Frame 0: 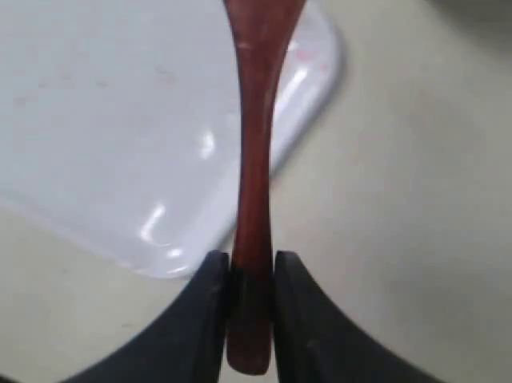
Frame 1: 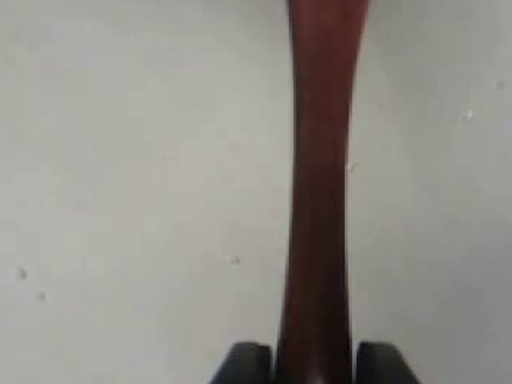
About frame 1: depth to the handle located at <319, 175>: 10.1 cm
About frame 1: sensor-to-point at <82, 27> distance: 19.1 cm
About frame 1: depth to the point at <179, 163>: 22.3 cm
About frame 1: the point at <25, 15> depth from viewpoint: 18.5 cm
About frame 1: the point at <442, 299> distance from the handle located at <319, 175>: 21.7 cm
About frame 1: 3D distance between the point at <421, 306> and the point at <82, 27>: 18.1 cm
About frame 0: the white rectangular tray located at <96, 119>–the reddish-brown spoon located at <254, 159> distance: 14.6 cm
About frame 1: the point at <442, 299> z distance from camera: 30.1 cm
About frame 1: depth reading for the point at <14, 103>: 19.6 cm
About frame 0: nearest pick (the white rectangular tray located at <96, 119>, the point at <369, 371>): the point at <369, 371>
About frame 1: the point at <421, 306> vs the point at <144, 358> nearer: the point at <144, 358>
